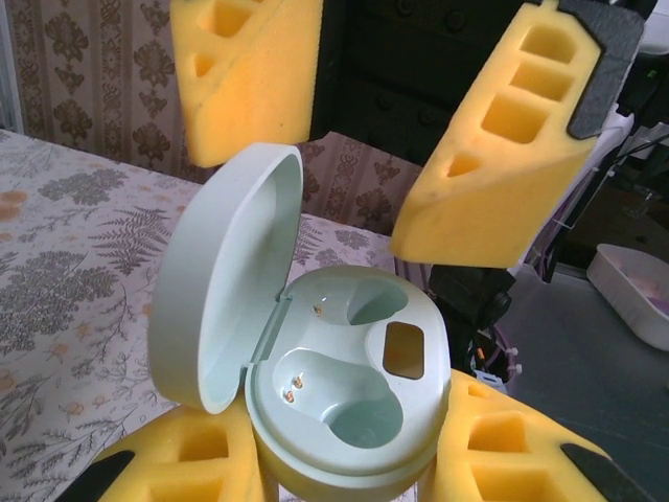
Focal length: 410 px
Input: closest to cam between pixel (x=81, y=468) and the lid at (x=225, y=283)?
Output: the lid at (x=225, y=283)
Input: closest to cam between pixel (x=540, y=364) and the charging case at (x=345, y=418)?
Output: the charging case at (x=345, y=418)
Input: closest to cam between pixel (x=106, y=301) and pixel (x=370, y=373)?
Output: pixel (x=370, y=373)
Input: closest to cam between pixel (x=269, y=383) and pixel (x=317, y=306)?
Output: pixel (x=269, y=383)
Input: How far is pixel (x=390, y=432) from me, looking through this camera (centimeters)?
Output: about 7.1 centimeters
